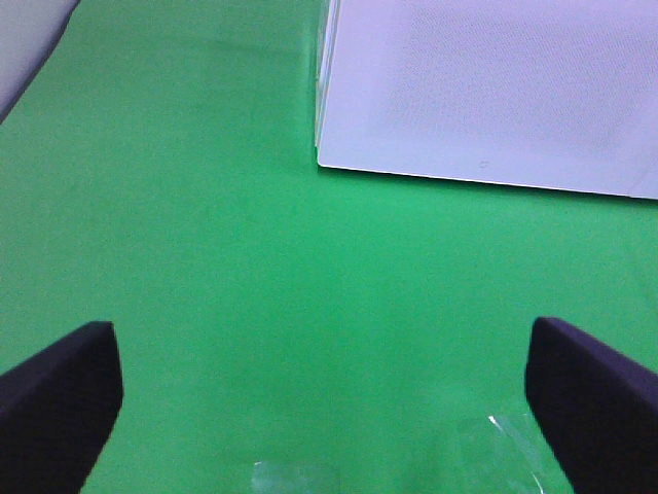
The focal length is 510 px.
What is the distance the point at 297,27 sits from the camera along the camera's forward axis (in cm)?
73.1

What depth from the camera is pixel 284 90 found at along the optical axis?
629 millimetres

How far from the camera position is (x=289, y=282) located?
1.451 ft

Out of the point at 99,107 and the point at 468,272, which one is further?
the point at 99,107

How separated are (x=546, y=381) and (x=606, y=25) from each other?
0.407 meters

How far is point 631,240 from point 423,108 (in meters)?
0.251

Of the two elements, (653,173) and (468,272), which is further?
(653,173)

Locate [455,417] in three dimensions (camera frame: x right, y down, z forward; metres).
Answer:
(0.095, 0.142, 0.377)

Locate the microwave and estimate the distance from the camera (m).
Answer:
[495, 93], 0.462 m

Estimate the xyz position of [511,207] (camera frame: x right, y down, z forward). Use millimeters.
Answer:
(191, -18, 528)

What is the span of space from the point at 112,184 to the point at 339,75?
246mm

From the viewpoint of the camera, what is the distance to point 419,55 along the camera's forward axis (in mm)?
436

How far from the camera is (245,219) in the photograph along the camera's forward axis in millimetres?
486

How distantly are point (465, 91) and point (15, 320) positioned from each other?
419 mm

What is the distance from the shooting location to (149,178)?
1.675ft

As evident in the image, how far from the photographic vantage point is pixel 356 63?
43.7 cm

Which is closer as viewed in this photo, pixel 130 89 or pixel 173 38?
pixel 130 89

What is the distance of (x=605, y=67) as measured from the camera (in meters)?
0.445
